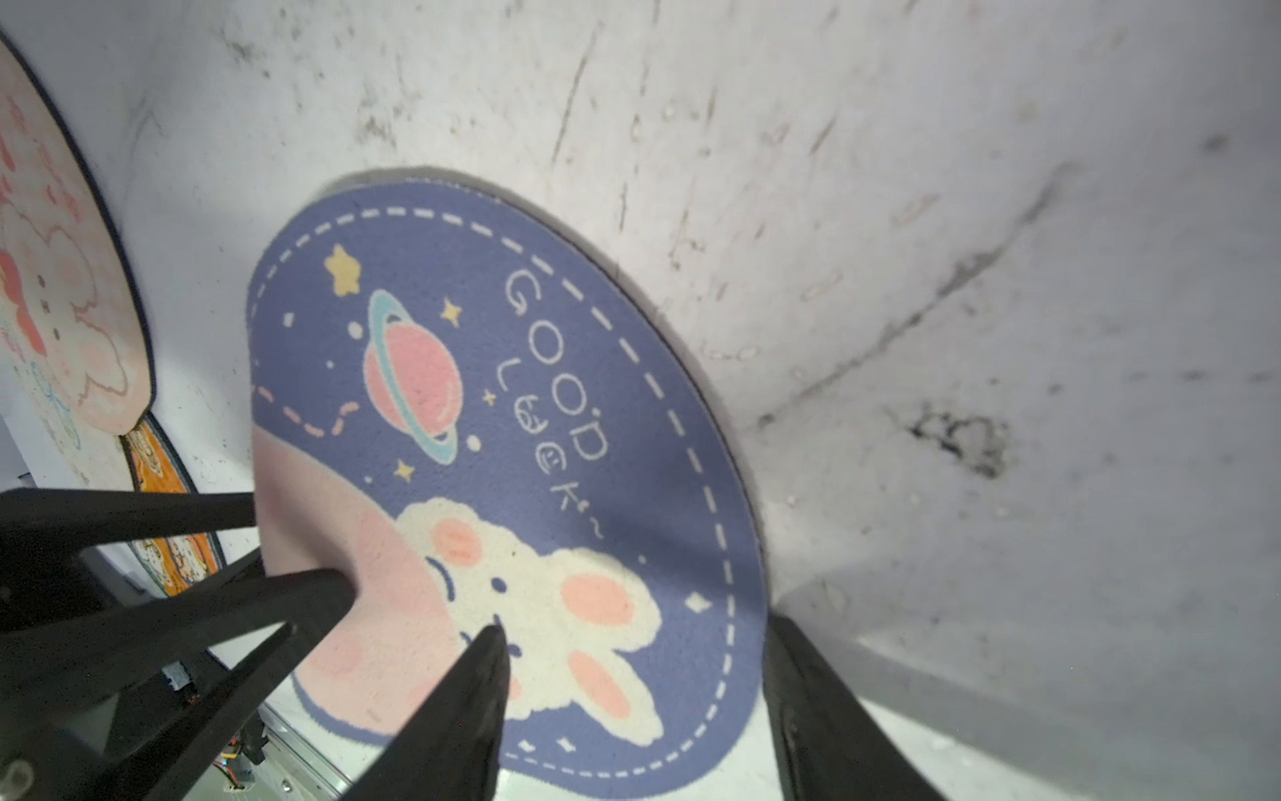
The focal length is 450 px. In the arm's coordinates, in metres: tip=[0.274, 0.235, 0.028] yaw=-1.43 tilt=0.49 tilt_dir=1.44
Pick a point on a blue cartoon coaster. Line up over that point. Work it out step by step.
Blue cartoon coaster: pixel (491, 454)
Spot straight below the gripper: (661, 607)
Gap right in the image: about -0.046 m
Gap up in the image: about 0.028 m
Image right, in the arm's axes = (cos(yaw), sin(yaw)) = (cos(-1.43), sin(-1.43)) = (0.140, -0.990)
Image up, in the arm's axes = (-sin(yaw), cos(yaw)) = (0.990, 0.140)
Move = gap right * image right + gap up * image up = -0.046 * (0.140, -0.990) + 0.028 * (0.990, 0.140) = (0.021, 0.049) m
New position = tip + move = (0.274, 0.235) + (0.021, 0.049) = (0.295, 0.284) m
Distance to move = sqrt(0.021^2 + 0.049^2) = 0.053 m
Lined up before the move (within 0.02 m)? 0.053 >= 0.02, so no
